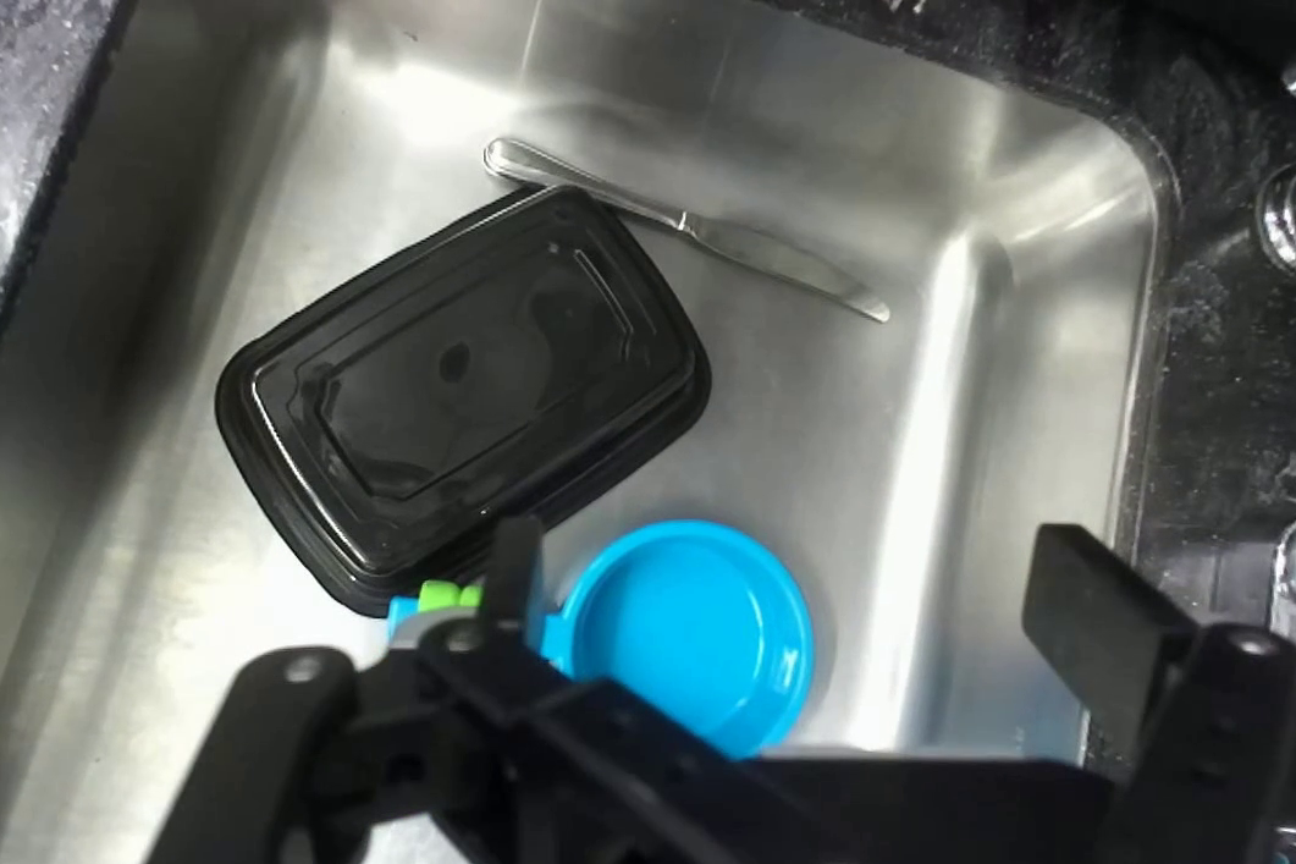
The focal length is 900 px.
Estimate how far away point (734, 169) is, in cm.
46.0
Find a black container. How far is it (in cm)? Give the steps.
Pixel: (467, 392)
Edges: (264, 512), (664, 280)
Apparent size = sqrt((664 - 264)^2 + (512 - 280)^2) = 462 px
True size ≈ 20.6 cm
Distance from the camera = focal length * true size / apparent size = 900 * 20.6 / 462 = 40.1 cm
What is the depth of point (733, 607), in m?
0.443
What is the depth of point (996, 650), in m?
0.401
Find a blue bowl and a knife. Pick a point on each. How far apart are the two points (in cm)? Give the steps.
Blue bowl: pixel (687, 631), depth ≈ 43.9 cm
Knife: pixel (687, 225), depth ≈ 45.7 cm
Gap in the image plane ≈ 20.3 cm
Depth gap = 45.7 - 43.9 = 1.8 cm
Straight-line distance = sqrt(gap in the image plane^2 + depth gap^2) = sqrt(20.3^2 + 1.8^2) = 20.4 cm
